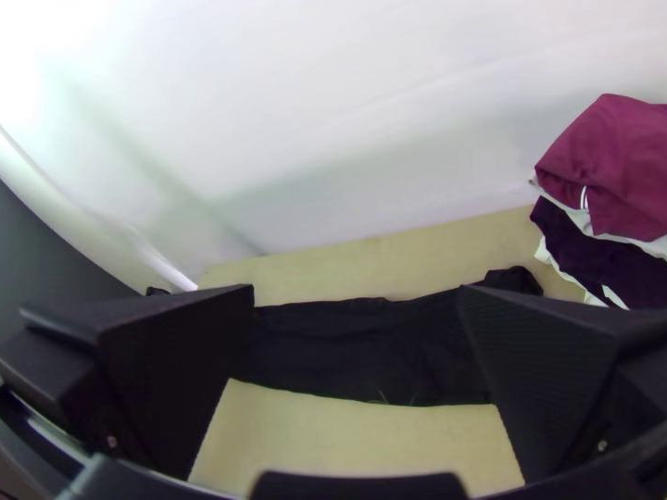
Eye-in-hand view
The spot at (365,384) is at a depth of 464 millimeters.
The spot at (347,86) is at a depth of 459 millimeters.
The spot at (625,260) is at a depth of 231 millimeters.
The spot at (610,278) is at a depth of 260 millimeters.
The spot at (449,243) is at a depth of 528 millimeters.
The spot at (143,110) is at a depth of 546 millimeters.
